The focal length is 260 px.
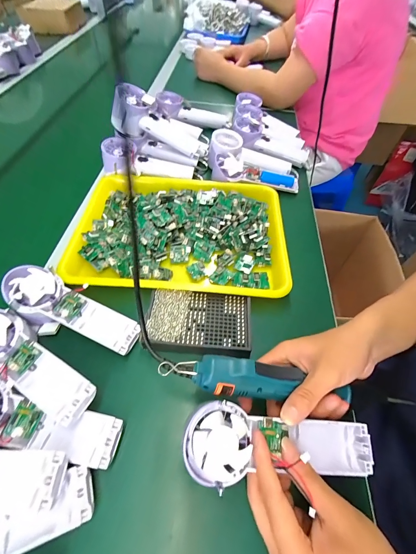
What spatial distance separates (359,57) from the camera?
2.261 ft

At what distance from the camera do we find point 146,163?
0.507 meters

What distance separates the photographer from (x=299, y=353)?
276 millimetres

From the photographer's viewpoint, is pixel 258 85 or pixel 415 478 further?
pixel 258 85

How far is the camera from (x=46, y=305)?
0.334 meters

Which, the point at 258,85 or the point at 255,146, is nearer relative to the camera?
the point at 255,146

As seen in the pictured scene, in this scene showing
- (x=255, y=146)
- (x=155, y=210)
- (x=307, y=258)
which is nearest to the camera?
(x=155, y=210)

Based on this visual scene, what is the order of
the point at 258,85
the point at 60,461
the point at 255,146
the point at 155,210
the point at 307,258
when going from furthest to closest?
1. the point at 258,85
2. the point at 255,146
3. the point at 307,258
4. the point at 155,210
5. the point at 60,461

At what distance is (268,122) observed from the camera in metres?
0.618

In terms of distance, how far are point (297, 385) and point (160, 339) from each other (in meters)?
0.166

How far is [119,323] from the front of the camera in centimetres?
33.4

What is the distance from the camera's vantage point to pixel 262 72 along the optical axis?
71.6 cm

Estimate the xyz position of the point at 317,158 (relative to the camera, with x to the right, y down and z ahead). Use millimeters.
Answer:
(372, -401, 896)

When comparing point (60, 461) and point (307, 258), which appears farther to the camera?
point (307, 258)

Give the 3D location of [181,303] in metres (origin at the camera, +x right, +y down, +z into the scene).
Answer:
(-0.036, 0.036, 0.362)

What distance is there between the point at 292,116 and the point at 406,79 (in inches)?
32.99

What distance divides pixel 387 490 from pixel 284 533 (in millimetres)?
220

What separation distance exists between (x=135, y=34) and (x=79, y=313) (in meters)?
2.706

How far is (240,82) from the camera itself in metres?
0.774

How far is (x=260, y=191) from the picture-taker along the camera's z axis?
50.2cm

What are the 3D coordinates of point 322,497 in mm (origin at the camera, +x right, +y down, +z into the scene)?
(92, 177, 212)

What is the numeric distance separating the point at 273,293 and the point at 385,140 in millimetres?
1316

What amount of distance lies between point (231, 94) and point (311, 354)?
807 mm
